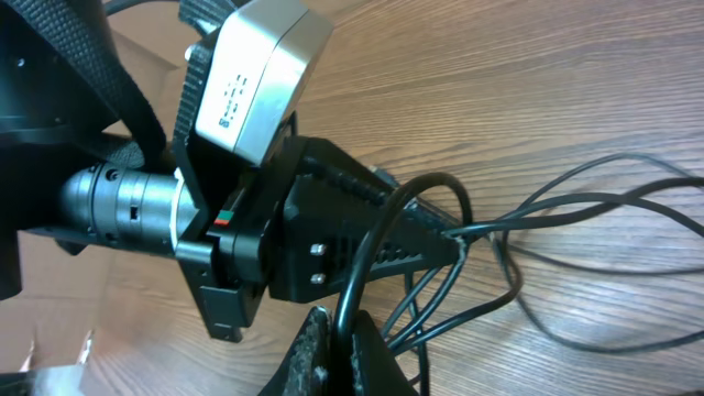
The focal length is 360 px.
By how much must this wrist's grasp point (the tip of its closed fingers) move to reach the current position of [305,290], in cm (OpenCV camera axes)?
(-2.0, 0.9, 7.1)

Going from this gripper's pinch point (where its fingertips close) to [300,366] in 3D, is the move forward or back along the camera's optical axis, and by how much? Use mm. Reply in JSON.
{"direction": "back", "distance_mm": 31}

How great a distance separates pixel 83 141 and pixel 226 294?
0.300 feet

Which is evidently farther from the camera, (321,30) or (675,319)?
(675,319)

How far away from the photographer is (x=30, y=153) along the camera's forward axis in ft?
0.494

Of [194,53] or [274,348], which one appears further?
[274,348]

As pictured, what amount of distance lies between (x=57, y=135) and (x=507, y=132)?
386 mm

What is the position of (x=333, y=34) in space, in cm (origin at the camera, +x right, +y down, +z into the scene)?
(-2.6, -27.3, 60.1)

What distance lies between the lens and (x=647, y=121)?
1.050 feet

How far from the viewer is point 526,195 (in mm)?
364

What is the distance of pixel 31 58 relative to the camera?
0.413 ft

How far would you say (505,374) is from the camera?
33.5cm

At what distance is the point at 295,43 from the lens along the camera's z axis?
0.101 m

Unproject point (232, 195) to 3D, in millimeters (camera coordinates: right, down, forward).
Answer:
(-46, 0, 142)

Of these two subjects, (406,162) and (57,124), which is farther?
(406,162)

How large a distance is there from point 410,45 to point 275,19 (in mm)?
442

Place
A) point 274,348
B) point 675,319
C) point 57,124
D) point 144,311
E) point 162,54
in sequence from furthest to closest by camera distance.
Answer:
point 162,54
point 144,311
point 274,348
point 675,319
point 57,124

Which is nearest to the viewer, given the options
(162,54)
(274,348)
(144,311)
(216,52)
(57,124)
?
(216,52)

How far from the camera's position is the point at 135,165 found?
15.8cm

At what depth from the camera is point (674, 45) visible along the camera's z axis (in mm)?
322

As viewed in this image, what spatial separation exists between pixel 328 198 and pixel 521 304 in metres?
0.283

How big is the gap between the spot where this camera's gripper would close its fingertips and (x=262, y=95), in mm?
71

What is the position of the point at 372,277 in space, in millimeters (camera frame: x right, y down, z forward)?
(11, 39, 172)

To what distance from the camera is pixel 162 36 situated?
806 millimetres

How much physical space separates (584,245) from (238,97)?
338 mm

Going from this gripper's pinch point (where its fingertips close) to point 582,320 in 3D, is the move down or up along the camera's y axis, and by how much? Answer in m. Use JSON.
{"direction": "down", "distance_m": 0.075}

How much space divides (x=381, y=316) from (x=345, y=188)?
0.307 m
